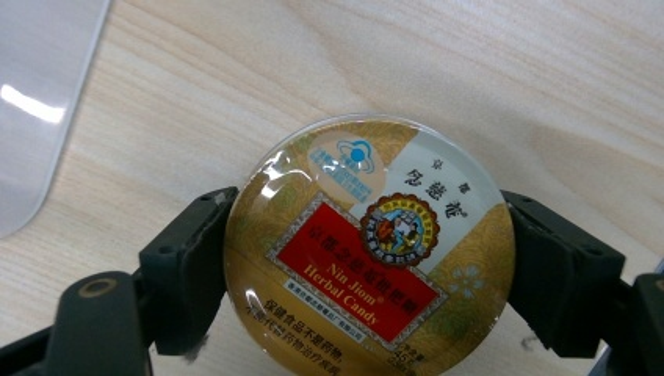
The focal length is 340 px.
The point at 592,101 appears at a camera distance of 10cm.
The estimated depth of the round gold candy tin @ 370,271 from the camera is 7cm.
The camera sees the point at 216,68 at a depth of 10cm.
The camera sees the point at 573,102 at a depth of 10cm.
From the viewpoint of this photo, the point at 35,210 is 11cm away.
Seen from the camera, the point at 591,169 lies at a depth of 11cm.
